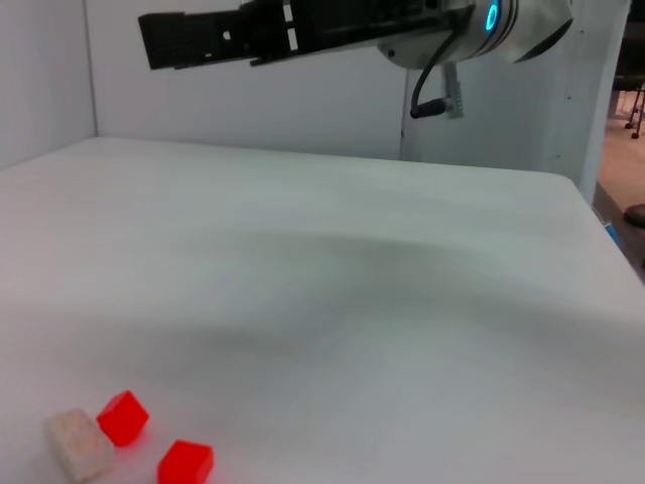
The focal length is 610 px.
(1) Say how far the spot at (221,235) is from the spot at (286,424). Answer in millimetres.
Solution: 242 mm
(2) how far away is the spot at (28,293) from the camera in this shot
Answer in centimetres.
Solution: 38.2 cm
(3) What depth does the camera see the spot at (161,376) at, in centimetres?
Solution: 30.3 cm
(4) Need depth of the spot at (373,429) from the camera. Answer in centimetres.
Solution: 27.0 cm
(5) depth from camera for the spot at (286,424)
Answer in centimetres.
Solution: 27.1 cm
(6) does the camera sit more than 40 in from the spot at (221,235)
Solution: no
